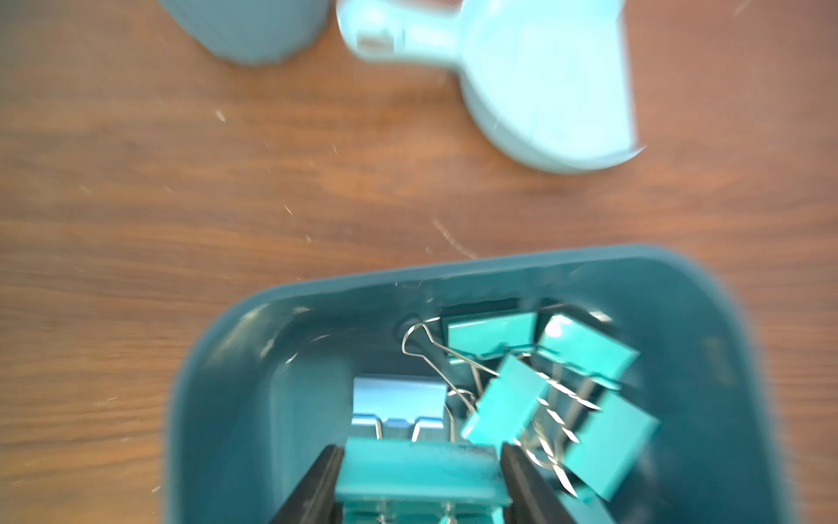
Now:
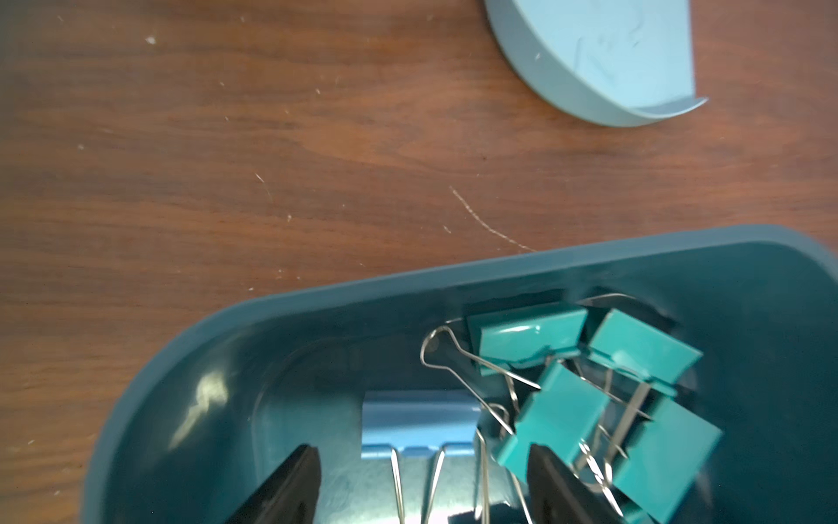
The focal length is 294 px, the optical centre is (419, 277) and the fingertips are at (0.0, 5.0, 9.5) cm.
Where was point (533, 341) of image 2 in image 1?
[492, 338]
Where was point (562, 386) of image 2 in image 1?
[512, 373]
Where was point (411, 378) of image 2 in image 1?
[393, 364]
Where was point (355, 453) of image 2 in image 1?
[347, 421]
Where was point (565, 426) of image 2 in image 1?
[518, 410]
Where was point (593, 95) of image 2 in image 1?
[539, 152]
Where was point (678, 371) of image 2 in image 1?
[616, 368]
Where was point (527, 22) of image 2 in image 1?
[487, 100]
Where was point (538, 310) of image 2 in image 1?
[497, 313]
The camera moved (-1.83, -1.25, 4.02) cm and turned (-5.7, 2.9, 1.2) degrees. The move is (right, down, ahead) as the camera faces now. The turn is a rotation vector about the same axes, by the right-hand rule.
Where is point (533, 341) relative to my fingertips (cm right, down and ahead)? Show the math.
Same point in image 1: (492, 338)
Lens distortion: small
With the camera's turn undone = (492, 338) rotated by (5.7, -2.9, -1.2) degrees = (476, 306)
Disparity in x = 476 − 533 = -57 px
Pixels from centre = 476 − 419 = 57 px
Depth = (focal length × move right − pixels from centre × move ahead) / disparity = (294 × (-1.83) − 57 × 4.02) / (-57) = (-538.02 − 229.14) / (-57) = -767.16 / (-57) = 13.5 cm
Right of the camera ≈ 5.2 cm
Down from the camera ≈ 2.7 cm
From the fingertips = (right, down, depth) − fingertips = (5.2, 2.7, 13.5) − (0.0, 5.0, 9.5) = (5.2, -2.3, 4.0) cm
Between the fingers? no
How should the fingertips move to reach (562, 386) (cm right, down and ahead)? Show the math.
Same point in image 1: (512, 373)
Lens distortion: small
With the camera's turn undone = (512, 373) rotated by (5.7, -2.9, -1.2) degrees = (495, 339)
Disparity in x = 495 − 562 = -67 px
Pixels from centre = 495 − 419 = 76 px
Depth = (focal length × move right − pixels from centre × move ahead) / disparity = (294 × (-1.83) − 76 × 4.02) / (-67) = (-538.02 − 305.52) / (-67) = -843.54 / (-67) = 12.6 cm
Right of the camera ≈ 6.1 cm
Down from the camera ≈ 4.4 cm
From the fingertips = (right, down, depth) − fingertips = (6.1, 4.4, 12.6) − (0.0, 5.0, 9.5) = (6.1, -0.6, 3.1) cm
Between the fingers? no
